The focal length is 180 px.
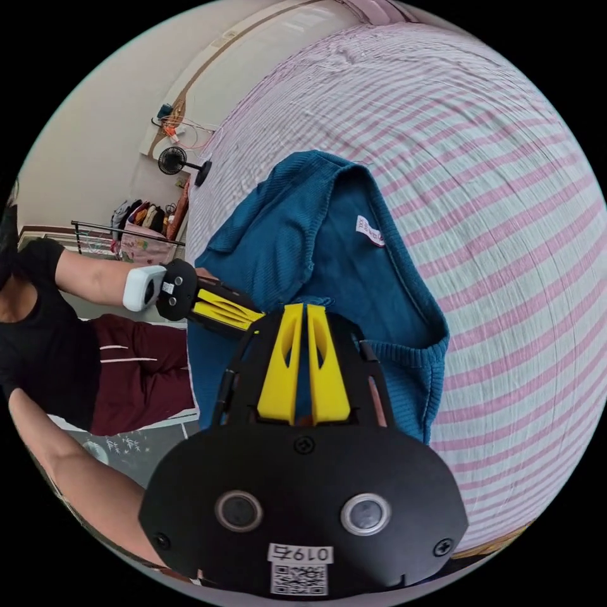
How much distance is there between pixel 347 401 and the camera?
62 millimetres

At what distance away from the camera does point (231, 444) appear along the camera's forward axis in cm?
4.2

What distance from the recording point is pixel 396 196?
0.582ft

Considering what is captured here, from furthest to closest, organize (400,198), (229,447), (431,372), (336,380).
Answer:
(400,198) > (431,372) > (336,380) > (229,447)

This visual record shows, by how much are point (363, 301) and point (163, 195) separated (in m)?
2.23

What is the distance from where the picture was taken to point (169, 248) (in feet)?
5.15

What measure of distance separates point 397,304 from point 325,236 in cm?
14.0

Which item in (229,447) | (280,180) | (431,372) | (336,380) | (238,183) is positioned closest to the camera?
(229,447)

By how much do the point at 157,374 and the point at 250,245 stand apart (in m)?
0.68

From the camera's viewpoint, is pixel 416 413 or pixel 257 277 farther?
pixel 257 277

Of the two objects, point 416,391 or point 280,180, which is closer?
point 416,391

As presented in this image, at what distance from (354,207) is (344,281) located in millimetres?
106

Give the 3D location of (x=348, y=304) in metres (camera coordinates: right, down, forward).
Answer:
(0.057, -0.002, 0.211)

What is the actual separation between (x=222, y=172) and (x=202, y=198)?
24.3 cm

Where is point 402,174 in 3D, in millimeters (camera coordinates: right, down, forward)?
(130, -171, 170)

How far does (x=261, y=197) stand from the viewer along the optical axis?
1.101 ft

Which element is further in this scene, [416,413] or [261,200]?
[261,200]

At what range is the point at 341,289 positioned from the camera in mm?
220

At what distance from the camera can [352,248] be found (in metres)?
0.21

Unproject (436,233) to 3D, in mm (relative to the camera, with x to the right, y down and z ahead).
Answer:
(144, -77, 148)

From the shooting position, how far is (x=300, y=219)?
0.28 meters

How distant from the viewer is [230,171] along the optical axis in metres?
0.57

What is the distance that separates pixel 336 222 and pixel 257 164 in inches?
16.41
